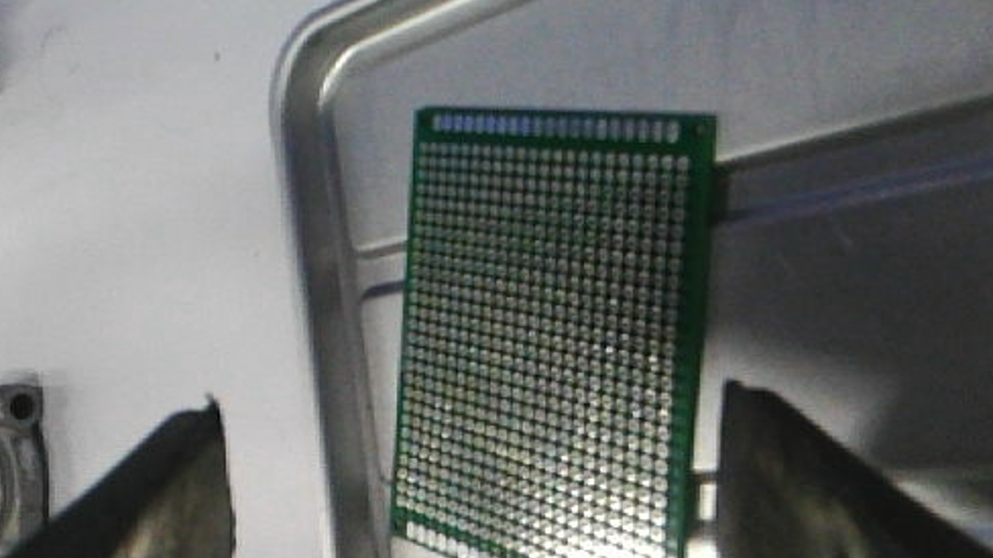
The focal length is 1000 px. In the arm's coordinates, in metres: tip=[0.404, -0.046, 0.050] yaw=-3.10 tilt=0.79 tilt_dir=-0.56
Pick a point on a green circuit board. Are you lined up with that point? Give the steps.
Green circuit board: pixel (560, 225)
Going straight down, the gripper lands at: (663, 423)
Offset right in the picture ≈ -0.017 m
Offset up in the picture ≈ 0.030 m
Picture right, in the arm's axes = (cos(yaw), sin(yaw)) = (cos(-3.10), sin(-3.10)) = (-0.999, -0.042)
Picture up, in the arm's axes = (-sin(yaw), cos(yaw)) = (0.042, -0.999)
Move = offset right * picture right + offset up * picture up = -0.017 * (-0.999, -0.042) + 0.030 * (0.042, -0.999) = (0.018, -0.029) m
New position = tip + move = (0.404, -0.046) + (0.018, -0.029) = (0.422, -0.075) m
Distance to move = sqrt(0.018^2 + (-0.029)^2) = 0.034 m
Lined up (within 0.02 m)? 0.034 >= 0.02, so no
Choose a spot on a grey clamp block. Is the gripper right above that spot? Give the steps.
Grey clamp block: pixel (3, 493)
Going straight down, the gripper lands at: (663, 423)
Offset right in the picture ≈ -0.201 m
Offset up in the picture ≈ -0.037 m
Picture right, in the arm's axes = (cos(yaw), sin(yaw)) = (cos(-3.10), sin(-3.10)) = (-0.999, -0.042)
Picture up, in the arm's axes = (-sin(yaw), cos(yaw)) = (0.042, -0.999)
Move = offset right * picture right + offset up * picture up = -0.201 * (-0.999, -0.042) + (-0.037) * (0.042, -0.999) = (0.199, 0.045) m
New position = tip + move = (0.404, -0.046) + (0.199, 0.045) = (0.603, -0.001) m
Distance to move = sqrt(0.199^2 + 0.045^2) = 0.204 m
Lined up (within 0.02 m)? 0.204 >= 0.02, so no
